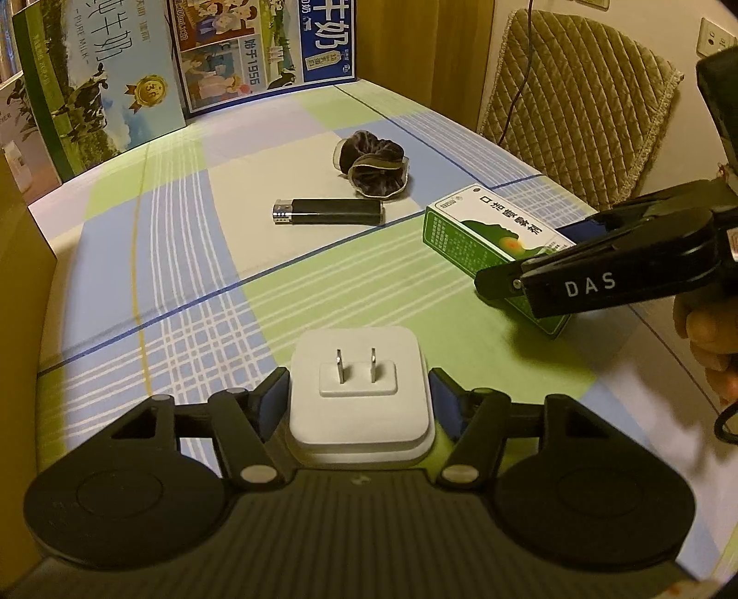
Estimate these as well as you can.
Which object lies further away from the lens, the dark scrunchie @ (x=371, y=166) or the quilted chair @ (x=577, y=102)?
The quilted chair is further.
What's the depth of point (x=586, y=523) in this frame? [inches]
I'd estimate 1.5 inches.
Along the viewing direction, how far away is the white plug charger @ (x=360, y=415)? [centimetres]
It's roughly 12.3 centimetres from the lens.
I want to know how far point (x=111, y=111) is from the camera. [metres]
Somewhere near 0.313 metres.
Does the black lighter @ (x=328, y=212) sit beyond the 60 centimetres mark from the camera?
No.
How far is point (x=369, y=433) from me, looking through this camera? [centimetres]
Roughly 11.8 centimetres from the viewpoint.
